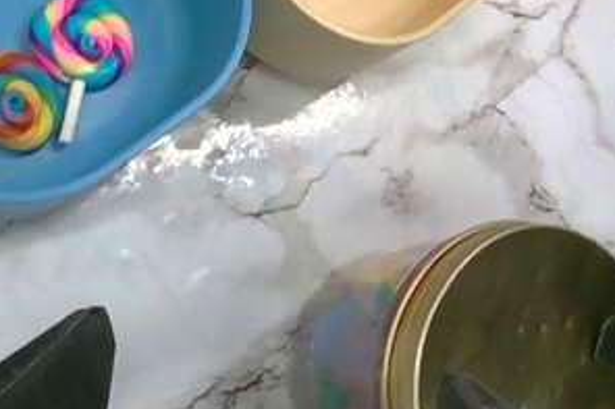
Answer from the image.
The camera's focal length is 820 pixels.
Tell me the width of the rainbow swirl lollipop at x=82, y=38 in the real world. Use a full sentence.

The rainbow swirl lollipop at x=82, y=38 is approximately 0.025 meters in width.

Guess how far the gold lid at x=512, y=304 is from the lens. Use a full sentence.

The estimated depth of the gold lid at x=512, y=304 from the camera is 0.201 meters.

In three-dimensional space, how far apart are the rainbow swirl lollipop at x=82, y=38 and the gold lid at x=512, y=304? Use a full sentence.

The Euclidean distance from the rainbow swirl lollipop at x=82, y=38 to the gold lid at x=512, y=304 measures 0.131 meters.

